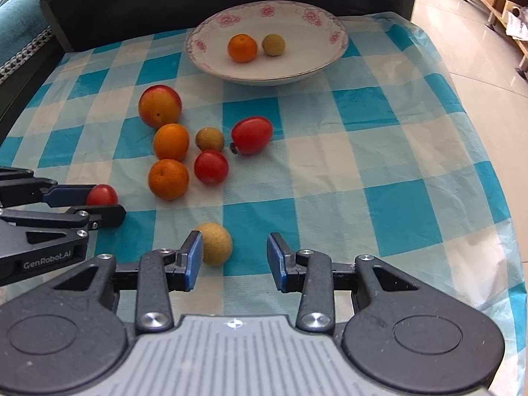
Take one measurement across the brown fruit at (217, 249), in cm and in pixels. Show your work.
True span ~ 3.0 cm
Edges: (210, 222), (221, 265)
Apparent span = sqrt((221 - 210)**2 + (265 - 222)**2) = 44 px
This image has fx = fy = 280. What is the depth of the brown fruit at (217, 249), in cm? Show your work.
Depth = focal length * true span / apparent span = 280 * 3.0 / 44 = 19.1 cm
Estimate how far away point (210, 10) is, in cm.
35.6
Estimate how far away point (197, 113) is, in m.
0.27
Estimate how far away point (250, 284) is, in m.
0.18
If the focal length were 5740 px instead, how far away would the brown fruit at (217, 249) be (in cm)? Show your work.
Depth = focal length * true span / apparent span = 5740 * 3.0 / 44 = 391.4 cm
